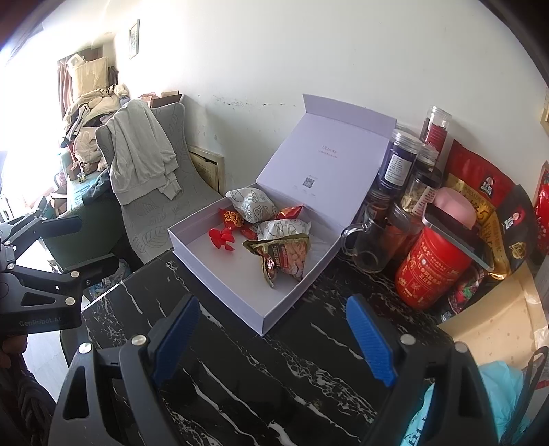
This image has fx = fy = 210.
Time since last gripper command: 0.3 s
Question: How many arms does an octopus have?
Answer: Eight arms

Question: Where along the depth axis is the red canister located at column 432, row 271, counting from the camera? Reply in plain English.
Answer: In camera coordinates, the red canister located at column 432, row 271 has a depth of 249mm.

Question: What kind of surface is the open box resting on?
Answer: A black marbled tabletop

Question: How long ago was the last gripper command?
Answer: 0.3 seconds ago

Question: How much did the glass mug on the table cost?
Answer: The photo doesn't show what the glass mug cost, so I can't tell.

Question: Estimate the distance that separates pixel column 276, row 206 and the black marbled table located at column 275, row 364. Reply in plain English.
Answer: The distance from pixel column 276, row 206 to the black marbled table located at column 275, row 364 is 313mm.

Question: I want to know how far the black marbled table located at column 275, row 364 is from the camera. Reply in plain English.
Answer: The black marbled table located at column 275, row 364 sits 243mm from the camera.

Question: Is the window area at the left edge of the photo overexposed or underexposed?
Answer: Overexposed

